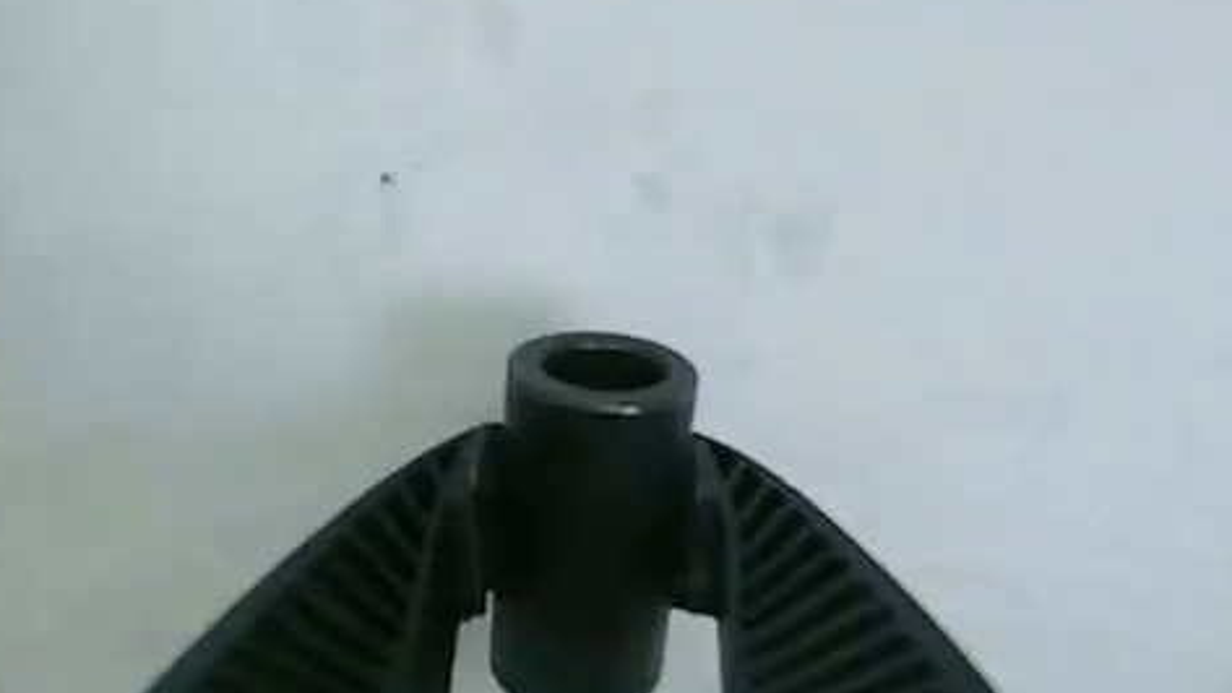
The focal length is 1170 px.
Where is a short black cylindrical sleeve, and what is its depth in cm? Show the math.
Position in the image: (589, 543)
Endpoints: (490, 524), (694, 524)
Size in the image = 694 - 490 = 204 px
True size ≈ 2.2 cm
Depth = focal length * true size / size in the image = 1170 * 2.2 / 204 = 12.6 cm
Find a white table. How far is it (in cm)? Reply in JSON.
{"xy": [1022, 27], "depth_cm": 14.8}
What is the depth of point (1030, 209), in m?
0.154
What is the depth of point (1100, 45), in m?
0.150
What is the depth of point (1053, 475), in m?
0.163
